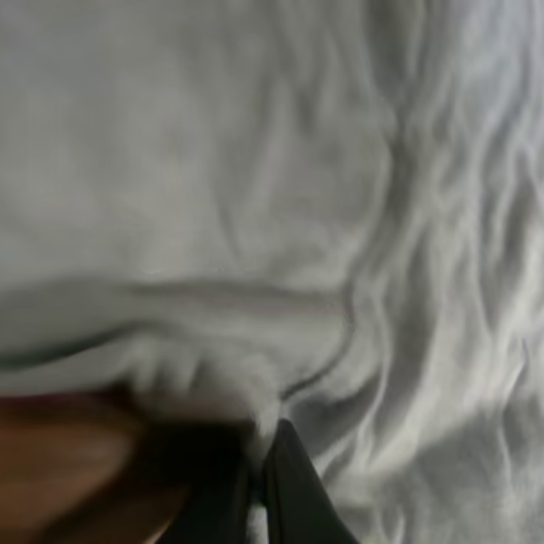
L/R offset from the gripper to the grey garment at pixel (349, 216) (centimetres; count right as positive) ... +2.3
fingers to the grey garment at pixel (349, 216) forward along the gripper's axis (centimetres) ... 4.7
